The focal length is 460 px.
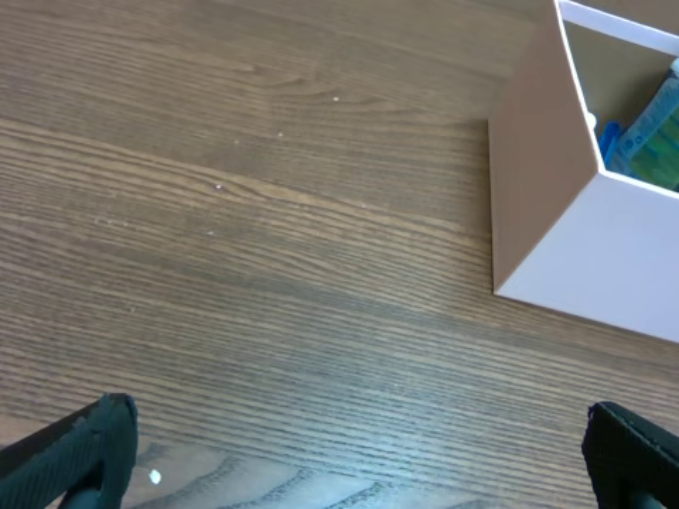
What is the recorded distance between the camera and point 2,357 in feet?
0.65

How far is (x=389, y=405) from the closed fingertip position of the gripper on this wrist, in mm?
128

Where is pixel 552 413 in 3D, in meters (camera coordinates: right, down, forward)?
(0.109, 0.082, 0.228)

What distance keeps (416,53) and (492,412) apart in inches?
13.07

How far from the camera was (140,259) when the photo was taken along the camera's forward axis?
0.785ft

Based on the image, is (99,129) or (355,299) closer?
(355,299)

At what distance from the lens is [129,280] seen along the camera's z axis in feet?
0.76

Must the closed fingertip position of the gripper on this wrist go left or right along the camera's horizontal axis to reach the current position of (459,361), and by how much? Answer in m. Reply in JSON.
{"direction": "right", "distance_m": 0.058}

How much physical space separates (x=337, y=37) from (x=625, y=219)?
0.31m

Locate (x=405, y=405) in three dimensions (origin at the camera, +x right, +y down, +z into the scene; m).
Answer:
(0.032, 0.072, 0.218)

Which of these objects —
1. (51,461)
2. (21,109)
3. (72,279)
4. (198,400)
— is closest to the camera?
(51,461)

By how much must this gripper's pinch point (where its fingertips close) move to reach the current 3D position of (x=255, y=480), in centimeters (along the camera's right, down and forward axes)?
(-3.8, 5.7, 9.2)

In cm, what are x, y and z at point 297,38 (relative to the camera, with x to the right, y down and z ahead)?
(-3.5, -18.6, 39.7)

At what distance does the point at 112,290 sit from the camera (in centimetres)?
22.6

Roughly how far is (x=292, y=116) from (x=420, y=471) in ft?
0.80

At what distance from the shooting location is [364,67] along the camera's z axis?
0.39m

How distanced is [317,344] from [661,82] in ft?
1.04

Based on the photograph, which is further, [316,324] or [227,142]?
[227,142]

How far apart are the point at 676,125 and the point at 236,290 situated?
0.29 metres

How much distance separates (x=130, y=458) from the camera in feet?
0.32

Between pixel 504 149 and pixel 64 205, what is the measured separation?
10.84 inches

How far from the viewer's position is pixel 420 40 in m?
0.44

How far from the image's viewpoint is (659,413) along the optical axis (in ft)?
0.79

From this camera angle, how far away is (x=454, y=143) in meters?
0.35

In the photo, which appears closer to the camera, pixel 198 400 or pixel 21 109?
pixel 198 400

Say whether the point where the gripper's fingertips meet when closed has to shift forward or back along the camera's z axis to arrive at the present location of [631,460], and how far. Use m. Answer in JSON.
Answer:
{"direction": "back", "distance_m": 0.018}

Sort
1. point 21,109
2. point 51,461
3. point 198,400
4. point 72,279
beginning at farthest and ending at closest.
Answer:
point 21,109
point 72,279
point 198,400
point 51,461
